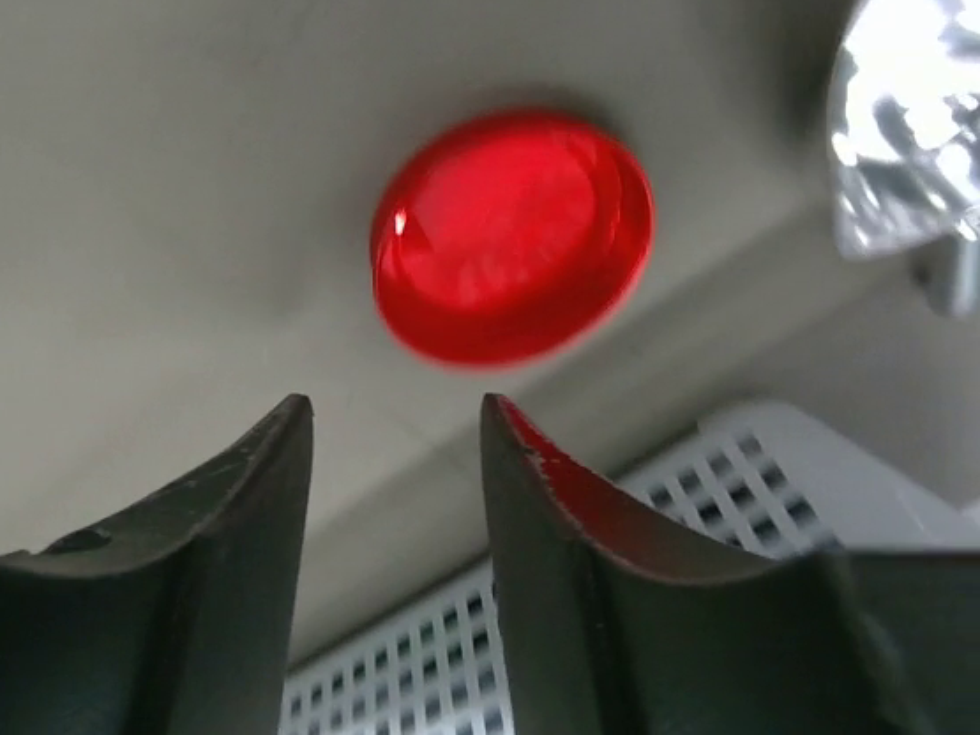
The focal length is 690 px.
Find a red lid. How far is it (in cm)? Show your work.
Pixel: (511, 232)
Endpoints: (375, 281), (648, 190)
Span in the image = sqrt((648 - 375)^2 + (281 - 190)^2) = 288 px
Physical span ≈ 6.3 cm
Distance from the camera = focal length * physical span / span in the image = 690 * 6.3 / 288 = 15.1 cm
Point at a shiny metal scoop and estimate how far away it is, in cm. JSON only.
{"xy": [903, 103], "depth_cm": 15.8}
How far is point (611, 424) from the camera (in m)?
0.223
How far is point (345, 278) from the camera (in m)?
0.160
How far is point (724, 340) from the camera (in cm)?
20.9
